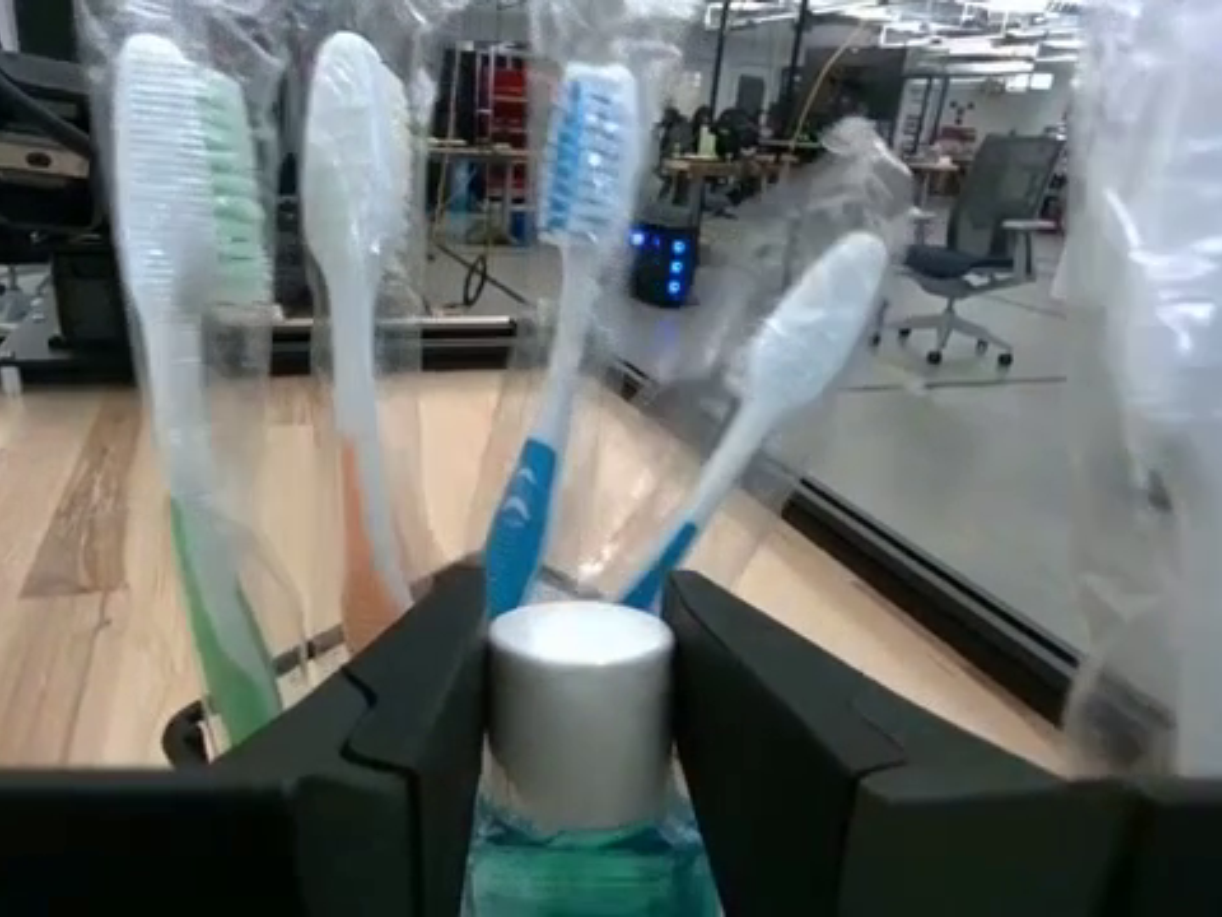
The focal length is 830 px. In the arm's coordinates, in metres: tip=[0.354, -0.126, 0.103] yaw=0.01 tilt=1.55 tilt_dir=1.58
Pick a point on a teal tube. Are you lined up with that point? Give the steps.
Teal tube: at (579, 780)
Where the gripper would land if lowered straight down: below the picture
Gap right in the picture ≈ -0.001 m
Gap up in the picture ≈ -0.025 m (measured parallel to the ground, though from here the point appears above the landing spot)
Picture right, in the arm's axes = (cos(yaw), sin(yaw)) = (cos(0.01), sin(0.01)) = (1.000, 0.010)
Picture up, in the arm's axes = (-sin(yaw), cos(yaw)) = (-0.010, 1.000)
Move = gap right × picture right + gap up × picture up = -0.001 × (1.000, 0.010) + (-0.025) × (-0.010, 1.000) = (-0.001, -0.025) m
Target = tip + move = (0.354, -0.126) + (-0.001, -0.025) = (0.353, -0.151) m
Distance to move = √((-0.001)² + (-0.025)²) = 0.025 m
Lined up (within 0.02 m)? 0.025 ≥ 0.02, so no
